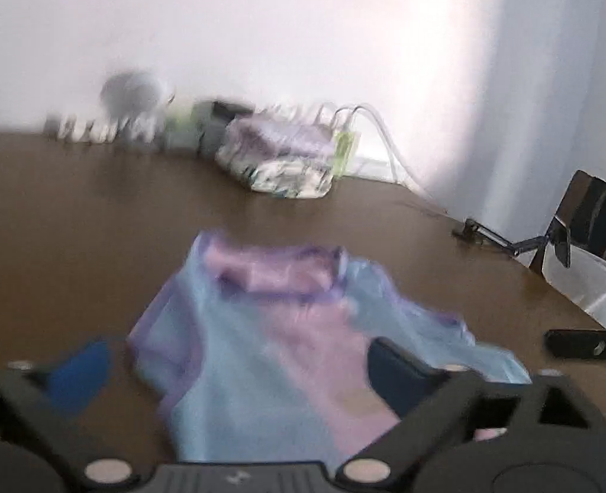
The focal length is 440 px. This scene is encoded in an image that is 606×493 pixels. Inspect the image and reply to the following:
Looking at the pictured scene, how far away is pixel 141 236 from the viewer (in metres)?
0.423

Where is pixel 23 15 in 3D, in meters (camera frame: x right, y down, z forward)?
(-0.462, -0.397, 0.564)

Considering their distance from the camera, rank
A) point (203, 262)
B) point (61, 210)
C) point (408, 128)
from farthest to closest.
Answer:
point (408, 128), point (61, 210), point (203, 262)

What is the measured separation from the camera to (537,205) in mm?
1335

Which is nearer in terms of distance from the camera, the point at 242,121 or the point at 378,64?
the point at 242,121

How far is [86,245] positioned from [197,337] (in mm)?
169

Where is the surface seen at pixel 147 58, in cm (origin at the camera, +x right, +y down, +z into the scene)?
(-26.9, -33.5, 69.8)

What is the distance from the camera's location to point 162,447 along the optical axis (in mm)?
215

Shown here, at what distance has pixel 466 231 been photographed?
2.366 ft

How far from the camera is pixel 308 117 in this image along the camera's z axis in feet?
2.882

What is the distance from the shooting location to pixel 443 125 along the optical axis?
3.384ft

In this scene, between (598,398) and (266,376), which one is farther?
(598,398)

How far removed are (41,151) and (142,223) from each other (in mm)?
285

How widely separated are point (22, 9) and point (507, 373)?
84.4cm

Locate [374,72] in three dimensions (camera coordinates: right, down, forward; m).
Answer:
(0.161, -0.369, 0.892)

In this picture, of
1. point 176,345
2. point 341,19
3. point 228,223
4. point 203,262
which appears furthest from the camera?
point 341,19

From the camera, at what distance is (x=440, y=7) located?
878mm

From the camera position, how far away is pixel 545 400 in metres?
0.080

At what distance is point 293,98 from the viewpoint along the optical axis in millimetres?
849

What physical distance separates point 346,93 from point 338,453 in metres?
0.792

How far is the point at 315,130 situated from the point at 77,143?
0.394 meters

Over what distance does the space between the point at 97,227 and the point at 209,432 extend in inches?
10.93

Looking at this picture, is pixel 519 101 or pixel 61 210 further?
pixel 519 101
